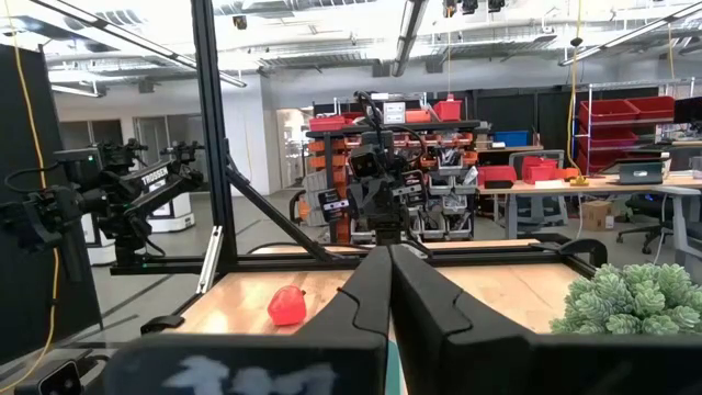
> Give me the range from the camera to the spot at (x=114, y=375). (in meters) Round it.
0.04 m
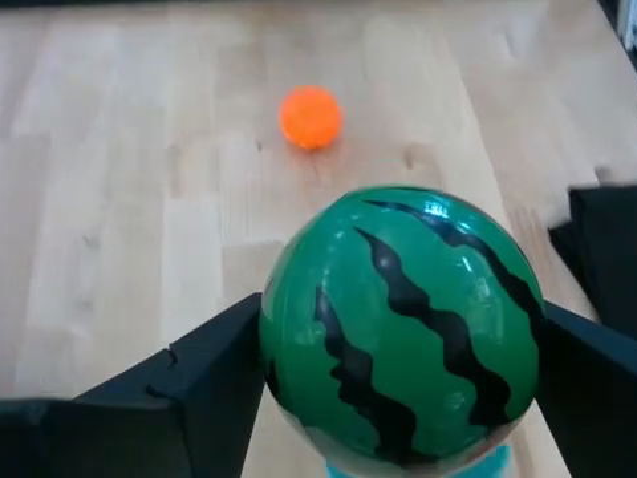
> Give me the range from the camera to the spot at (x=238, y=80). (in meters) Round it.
0.41 m
